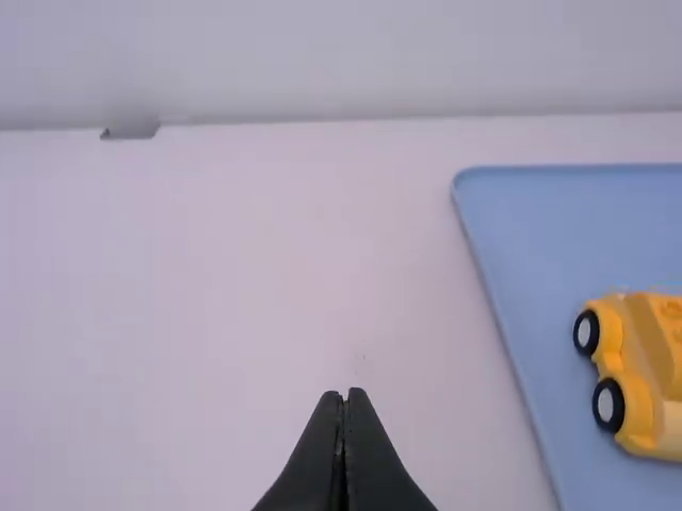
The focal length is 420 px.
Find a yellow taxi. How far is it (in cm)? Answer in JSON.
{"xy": [639, 367], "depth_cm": 21.3}
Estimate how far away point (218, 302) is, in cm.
30.3
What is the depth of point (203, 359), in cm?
26.9
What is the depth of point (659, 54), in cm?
49.1
